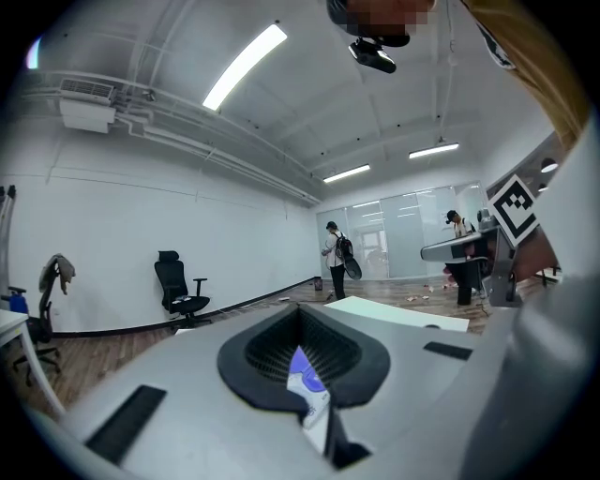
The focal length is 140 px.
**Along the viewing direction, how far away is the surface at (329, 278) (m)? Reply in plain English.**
I'd estimate 4.73 meters.

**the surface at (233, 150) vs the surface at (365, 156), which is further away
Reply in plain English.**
The surface at (365, 156) is the more distant one.

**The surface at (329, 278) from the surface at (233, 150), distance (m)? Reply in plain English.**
Roughly 4.60 meters.

